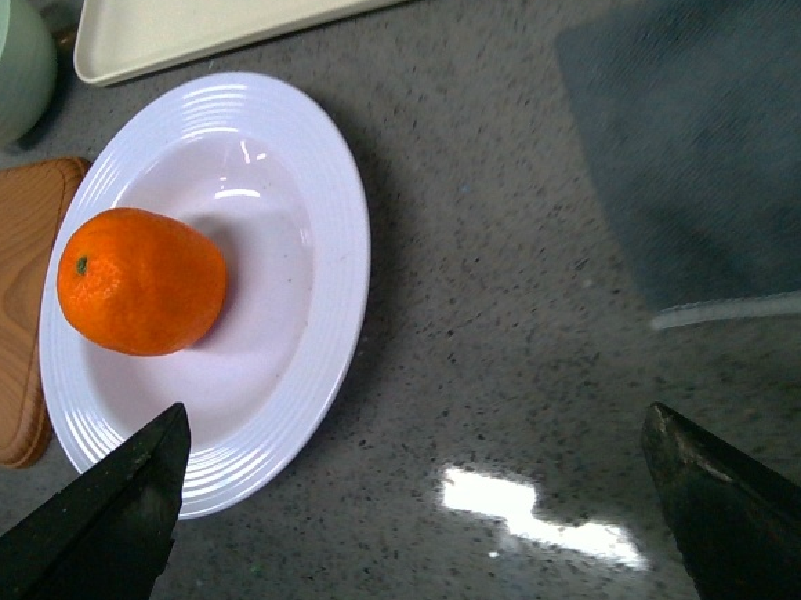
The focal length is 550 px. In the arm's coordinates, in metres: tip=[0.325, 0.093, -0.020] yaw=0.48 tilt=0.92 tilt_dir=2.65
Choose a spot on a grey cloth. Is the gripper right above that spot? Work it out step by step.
Grey cloth: pixel (682, 82)
Where the gripper would land: (586, 412)
Gap right in the picture ≈ 0.040 m
Gap up in the picture ≈ 0.117 m
Picture right, in the arm's axes = (cos(yaw), sin(yaw)) = (cos(0.48), sin(0.48)) = (0.887, 0.462)
Picture up, in the arm's axes = (-sin(yaw), cos(yaw)) = (-0.462, 0.887)
Move = gap right × picture right + gap up × picture up = 0.040 × (0.887, 0.462) + 0.117 × (-0.462, 0.887) = (-0.019, 0.122) m
Target = tip + move = (0.325, 0.093) + (-0.019, 0.122) = (0.306, 0.215) m
Distance to move = √((-0.019)² + 0.122²) = 0.123 m
Lined up (within 0.02 m)? 0.123 ≥ 0.02, so no
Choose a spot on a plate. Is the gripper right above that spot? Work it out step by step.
Plate: pixel (235, 156)
Where the gripper would land: (586, 412)
Gap right in the picture ≈ -0.161 m
Gap up in the picture ≈ 0.129 m
Picture right, in the arm's axes = (cos(yaw), sin(yaw)) = (cos(0.48), sin(0.48)) = (0.887, 0.462)
Picture up, in the arm's axes = (-sin(yaw), cos(yaw)) = (-0.462, 0.887)
Move = gap right × picture right + gap up × picture up = -0.161 × (0.887, 0.462) + 0.129 × (-0.462, 0.887) = (-0.202, 0.040) m
Target = tip + move = (0.325, 0.093) + (-0.202, 0.040) = (0.123, 0.133) m
Distance to move = √((-0.202)² + 0.040²) = 0.206 m
Lined up (within 0.02 m)? 0.206 ≥ 0.02, so no
